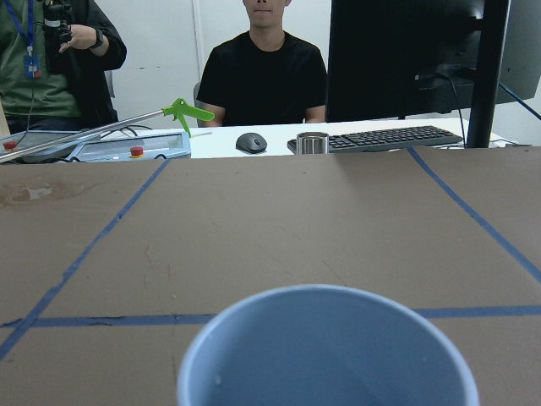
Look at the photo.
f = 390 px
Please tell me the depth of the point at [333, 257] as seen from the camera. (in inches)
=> 14.0 inches
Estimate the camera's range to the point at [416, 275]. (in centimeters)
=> 32.5 centimeters
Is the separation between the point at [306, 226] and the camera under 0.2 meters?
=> No
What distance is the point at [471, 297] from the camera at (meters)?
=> 0.295 meters
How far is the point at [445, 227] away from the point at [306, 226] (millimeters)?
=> 141 millimeters
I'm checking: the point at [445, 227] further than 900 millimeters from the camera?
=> No
